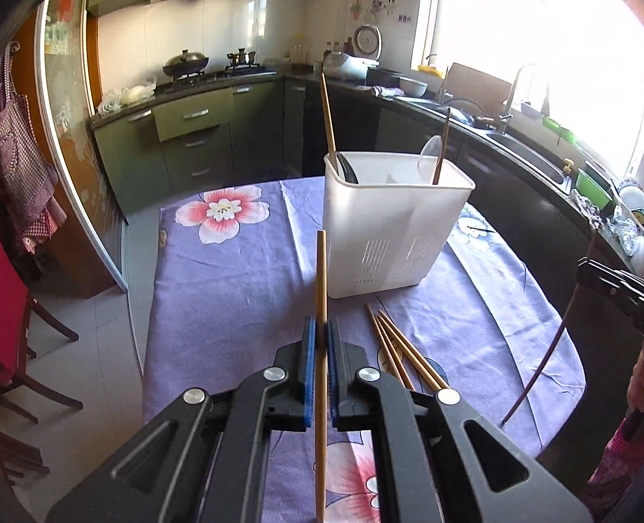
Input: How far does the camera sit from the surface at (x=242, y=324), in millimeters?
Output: 267 mm.
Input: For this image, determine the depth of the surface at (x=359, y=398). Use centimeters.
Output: 7.0 cm.
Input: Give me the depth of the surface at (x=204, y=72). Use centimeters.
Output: 127.7 cm.
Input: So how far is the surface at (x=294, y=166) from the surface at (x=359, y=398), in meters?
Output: 1.827 m.
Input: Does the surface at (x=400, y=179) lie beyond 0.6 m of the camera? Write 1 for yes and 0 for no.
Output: 0
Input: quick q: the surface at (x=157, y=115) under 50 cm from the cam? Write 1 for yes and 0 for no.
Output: 0
